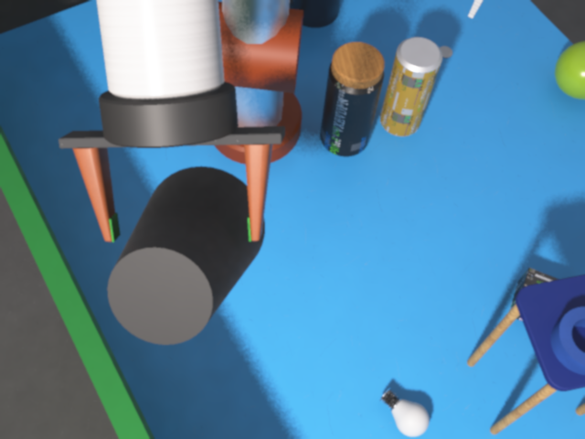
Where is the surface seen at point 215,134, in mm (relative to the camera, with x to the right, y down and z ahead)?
(-42, -46, 394)

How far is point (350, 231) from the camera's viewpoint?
0.860m

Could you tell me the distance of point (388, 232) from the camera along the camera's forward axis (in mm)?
862

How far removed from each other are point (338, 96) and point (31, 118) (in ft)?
1.315

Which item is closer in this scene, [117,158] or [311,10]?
[117,158]

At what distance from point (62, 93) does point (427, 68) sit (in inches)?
18.52

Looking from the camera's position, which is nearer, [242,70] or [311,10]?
[242,70]

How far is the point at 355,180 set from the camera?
2.936 ft

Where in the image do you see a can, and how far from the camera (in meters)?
(409, 85), 0.837 meters

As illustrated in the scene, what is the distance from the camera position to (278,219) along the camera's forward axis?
864 mm

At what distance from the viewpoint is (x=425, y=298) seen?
823 millimetres

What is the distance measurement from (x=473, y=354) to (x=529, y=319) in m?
0.166

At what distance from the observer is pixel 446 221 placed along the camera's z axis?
0.873m

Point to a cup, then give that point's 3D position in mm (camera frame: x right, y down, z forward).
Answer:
(183,255), at (-58, 19, 384)

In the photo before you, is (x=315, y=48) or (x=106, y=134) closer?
(x=106, y=134)

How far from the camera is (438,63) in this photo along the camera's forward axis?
819 mm

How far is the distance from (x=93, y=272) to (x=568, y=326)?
510 mm

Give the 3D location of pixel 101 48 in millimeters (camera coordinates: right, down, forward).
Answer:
(-261, -232, 977)

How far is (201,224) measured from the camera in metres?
0.417
